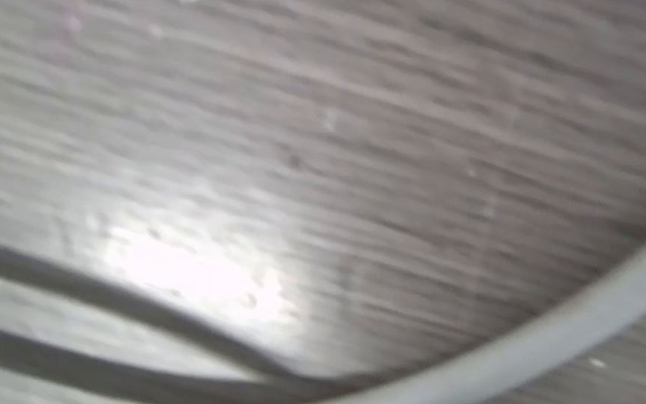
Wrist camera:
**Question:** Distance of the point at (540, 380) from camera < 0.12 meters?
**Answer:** Yes.

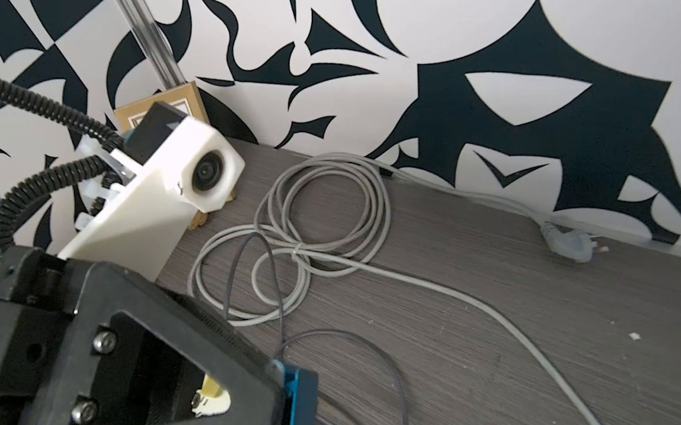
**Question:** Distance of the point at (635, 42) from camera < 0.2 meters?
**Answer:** No.

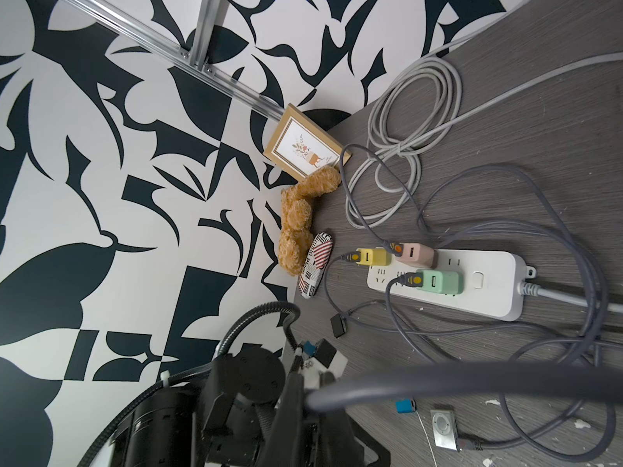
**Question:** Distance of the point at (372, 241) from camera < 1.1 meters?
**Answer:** Yes.

